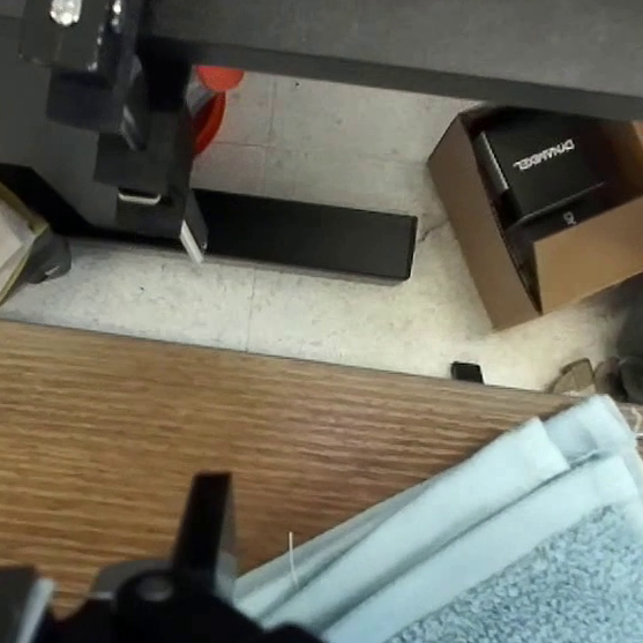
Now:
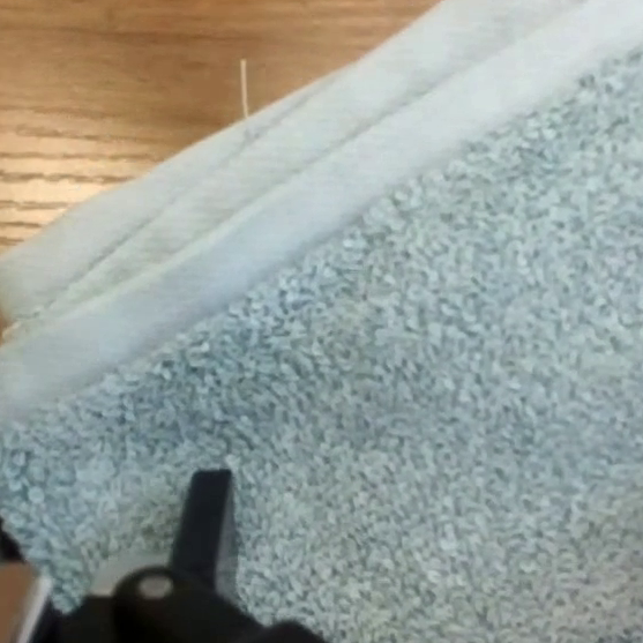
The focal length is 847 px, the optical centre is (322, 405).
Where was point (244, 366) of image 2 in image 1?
out of view
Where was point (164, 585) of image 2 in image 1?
on the gripper
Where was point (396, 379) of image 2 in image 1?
out of view
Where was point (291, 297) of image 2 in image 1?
out of view
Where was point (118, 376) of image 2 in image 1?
out of view
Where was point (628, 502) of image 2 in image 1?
out of view
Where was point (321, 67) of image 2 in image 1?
out of view
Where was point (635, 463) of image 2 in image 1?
out of view
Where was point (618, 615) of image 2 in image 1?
out of view
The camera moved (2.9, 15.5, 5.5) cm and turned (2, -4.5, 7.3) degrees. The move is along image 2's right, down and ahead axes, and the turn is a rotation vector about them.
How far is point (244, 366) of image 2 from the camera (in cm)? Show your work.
Same point in image 1: out of view, so can't triangulate
Depth by eye ≈ 16.9 cm
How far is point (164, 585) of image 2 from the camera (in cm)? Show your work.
Same point in image 1: it moves with the camera, so can't triangulate
Depth by eye ≈ 11.4 cm
